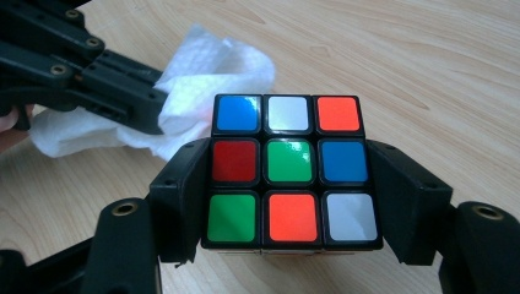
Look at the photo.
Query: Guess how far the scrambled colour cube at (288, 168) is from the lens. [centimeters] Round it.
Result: 8 centimeters
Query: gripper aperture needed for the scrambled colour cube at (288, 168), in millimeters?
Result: 49 millimeters
